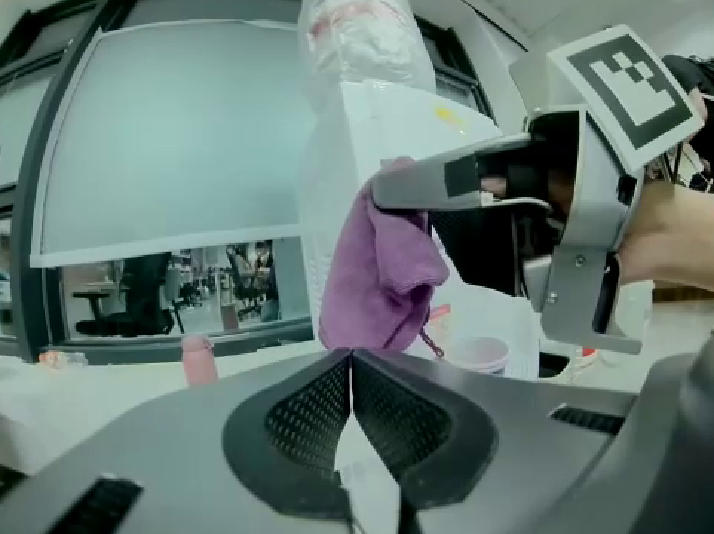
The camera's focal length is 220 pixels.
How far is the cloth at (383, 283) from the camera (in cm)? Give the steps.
Real size ≈ 7.5 cm
Edges: (333, 258), (427, 305)
Size in the image = √((427 − 333)² + (305 − 258)²) = 105 px
Depth = focal length × real size / size in the image = 220 × 7.5 / 105 = 15.7 cm
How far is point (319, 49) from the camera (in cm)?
31.2
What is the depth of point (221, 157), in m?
0.77
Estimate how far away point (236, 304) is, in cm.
79.1
